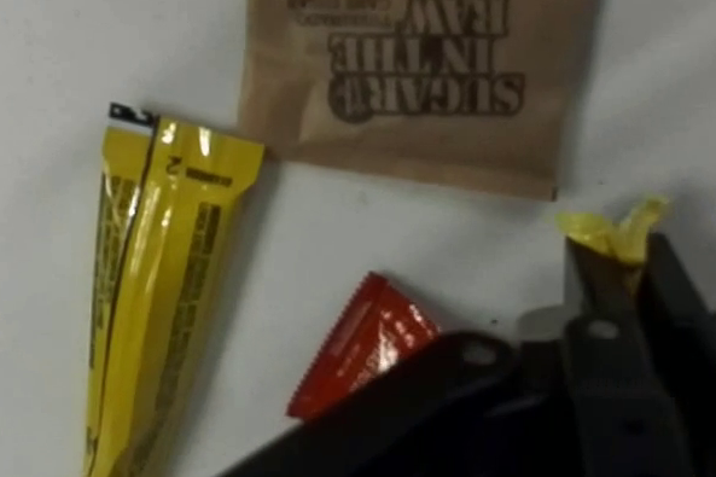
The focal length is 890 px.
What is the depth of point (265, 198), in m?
0.179
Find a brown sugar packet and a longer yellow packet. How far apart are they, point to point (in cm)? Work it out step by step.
Brown sugar packet: pixel (423, 10), depth ≈ 16.3 cm
Longer yellow packet: pixel (181, 170), depth ≈ 17.2 cm
Offset across the image ≈ 5.6 cm
Depth offset = 17.2 - 16.3 = 0.9 cm
Total distance = √(offset across the image² + depth offset²) = √(5.6² + 0.9²) = 5.7 cm
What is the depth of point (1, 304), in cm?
18.8
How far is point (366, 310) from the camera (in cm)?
18.4
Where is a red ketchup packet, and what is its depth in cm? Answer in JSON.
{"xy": [385, 327], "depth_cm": 18.3}
